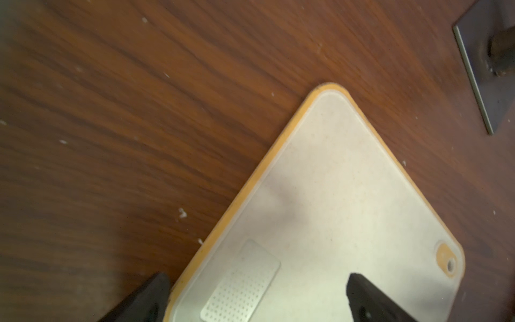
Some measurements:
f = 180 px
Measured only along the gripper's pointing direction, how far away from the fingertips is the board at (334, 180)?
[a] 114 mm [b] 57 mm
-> b
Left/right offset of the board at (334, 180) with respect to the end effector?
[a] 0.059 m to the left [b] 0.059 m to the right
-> b
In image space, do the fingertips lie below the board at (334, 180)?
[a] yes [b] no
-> a
